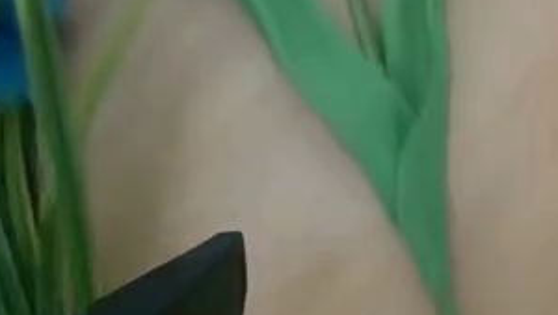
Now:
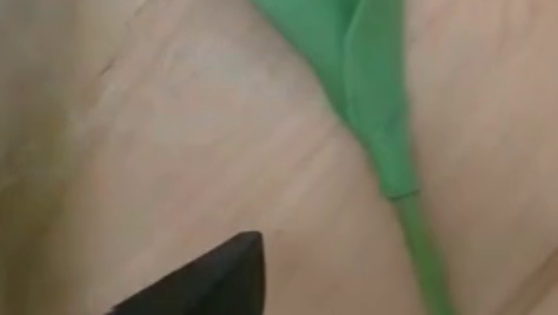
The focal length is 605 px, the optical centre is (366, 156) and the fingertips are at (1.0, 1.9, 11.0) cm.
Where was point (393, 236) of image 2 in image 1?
out of view
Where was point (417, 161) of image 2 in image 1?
[456, 263]
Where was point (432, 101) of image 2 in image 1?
[468, 215]
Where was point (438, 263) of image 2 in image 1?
out of view
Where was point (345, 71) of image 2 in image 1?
[399, 188]
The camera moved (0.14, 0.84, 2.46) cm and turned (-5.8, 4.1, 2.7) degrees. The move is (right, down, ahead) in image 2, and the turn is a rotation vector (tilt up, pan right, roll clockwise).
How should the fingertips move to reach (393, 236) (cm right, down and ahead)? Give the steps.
Match in image 1: out of view, so can't triangulate
Depth ≈ 11.7 cm
Right of the camera = (x - centre x) × depth / focal length = (393 - 366) × 11.7 / 605 = 0.5 cm
Down from the camera = (y - centre y) × depth / focal length = (236 - 156) × 11.7 / 605 = 1.5 cm
Offset = (right, down, depth) - fingertips = (0.5, 1.5, 11.7) - (1.0, 1.9, 11.0) = (-0.5, -0.4, 0.7) cm
Would closing now pinch that exact spot? maybe
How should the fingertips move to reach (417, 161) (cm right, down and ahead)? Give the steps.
Match in image 1: (456, 263)
Lens distortion: small
With the camera's turn undone = (456, 263) rotated by (5.8, -4.1, -2.7) degrees = (415, 197)
Disparity in y = 197 - 161 = 36 px
Pixels from centre = 197 - 156 = 41 px
Depth = (focal length × move down - pixels from centre × move ahead) / disparity = (605 × 0.84 - 41 × 2.46) / 36 = (508.2 - 100.86) / 36 = 407.34 / 36 = 11.3 cm
Right of the camera = (x - centre x) × depth / focal length = (417 - 366) × 11.3 / 605 = 1.0 cm
Down from the camera = (y - centre y) × depth / focal length = (161 - 156) × 11.3 / 605 = 0.1 cm
Offset = (right, down, depth) - fingertips = (1.0, 0.1, 11.3) - (1.0, 1.9, 11.0) = (0.0, -1.8, 0.3) cm
Would closing now pinch that exact spot? maybe
